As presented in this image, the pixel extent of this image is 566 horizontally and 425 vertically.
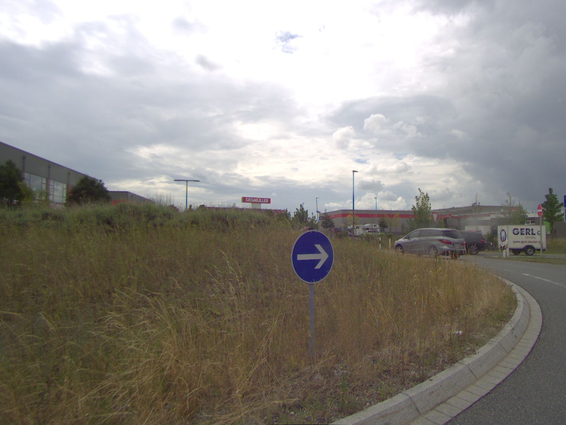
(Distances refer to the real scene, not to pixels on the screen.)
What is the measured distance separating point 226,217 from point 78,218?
3483mm

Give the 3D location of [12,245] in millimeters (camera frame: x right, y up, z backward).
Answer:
(-3991, -476, -5455)

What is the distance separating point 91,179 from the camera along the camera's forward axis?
56.2 m

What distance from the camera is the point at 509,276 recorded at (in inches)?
375

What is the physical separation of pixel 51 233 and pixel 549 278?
1233cm

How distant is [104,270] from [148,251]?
1194mm

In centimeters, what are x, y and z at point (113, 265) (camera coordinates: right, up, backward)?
(-265, -79, -566)

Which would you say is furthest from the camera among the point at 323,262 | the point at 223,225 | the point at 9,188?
the point at 9,188

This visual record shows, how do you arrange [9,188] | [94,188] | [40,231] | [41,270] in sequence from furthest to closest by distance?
[94,188]
[9,188]
[40,231]
[41,270]

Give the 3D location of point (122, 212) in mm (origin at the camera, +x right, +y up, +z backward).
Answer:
(-3770, -2, -8529)

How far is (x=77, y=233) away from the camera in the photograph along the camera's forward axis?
697cm

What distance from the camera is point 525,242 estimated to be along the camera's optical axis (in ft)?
77.1

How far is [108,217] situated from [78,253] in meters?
3.11

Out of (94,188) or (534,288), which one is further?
(94,188)

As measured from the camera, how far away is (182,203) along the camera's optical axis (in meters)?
12.0

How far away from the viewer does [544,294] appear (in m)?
6.98

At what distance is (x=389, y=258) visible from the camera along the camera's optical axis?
1043cm

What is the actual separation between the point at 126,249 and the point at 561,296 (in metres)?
8.79

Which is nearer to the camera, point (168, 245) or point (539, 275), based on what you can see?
point (168, 245)

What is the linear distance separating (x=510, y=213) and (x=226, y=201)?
42.4 m

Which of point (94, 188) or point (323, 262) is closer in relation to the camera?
point (323, 262)

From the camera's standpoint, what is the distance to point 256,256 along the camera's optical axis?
7.34m

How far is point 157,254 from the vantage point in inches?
255
